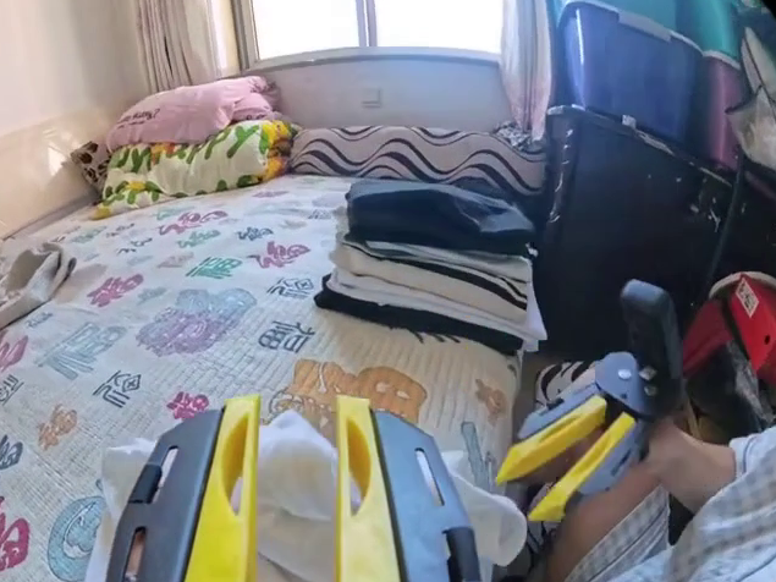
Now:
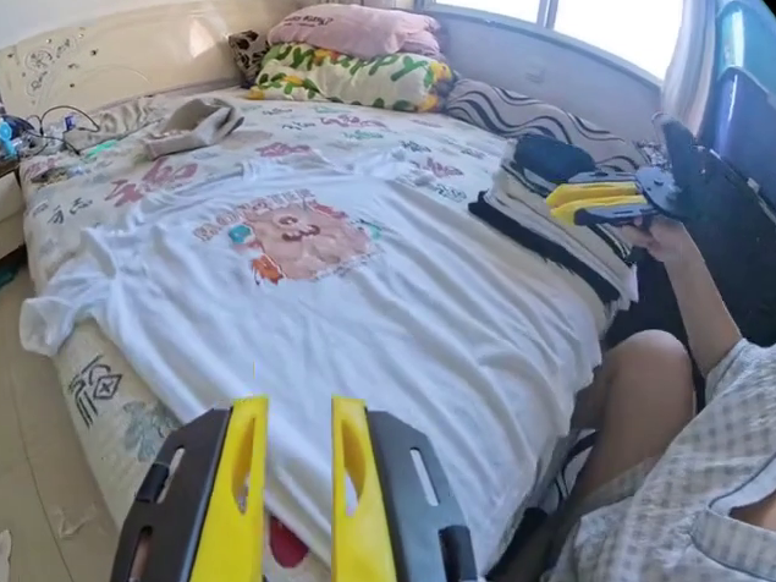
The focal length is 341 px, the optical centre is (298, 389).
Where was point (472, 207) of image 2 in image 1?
[318, 299]
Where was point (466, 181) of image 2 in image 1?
[312, 260]
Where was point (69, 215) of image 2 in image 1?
out of view
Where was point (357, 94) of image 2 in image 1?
[199, 183]
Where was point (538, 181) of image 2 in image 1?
[385, 247]
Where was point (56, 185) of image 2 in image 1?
out of view
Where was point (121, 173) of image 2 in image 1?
out of view
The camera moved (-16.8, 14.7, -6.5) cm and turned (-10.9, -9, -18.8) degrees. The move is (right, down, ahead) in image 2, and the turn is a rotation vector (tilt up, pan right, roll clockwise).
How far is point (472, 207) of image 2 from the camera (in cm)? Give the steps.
Match in image 1: (318, 299)
Lens distortion: too large to triangulate
Estimated depth ≈ 57.9 cm
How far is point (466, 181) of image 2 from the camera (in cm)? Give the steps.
Match in image 1: (312, 260)
Lens distortion: too large to triangulate
Estimated depth ≈ 68.2 cm
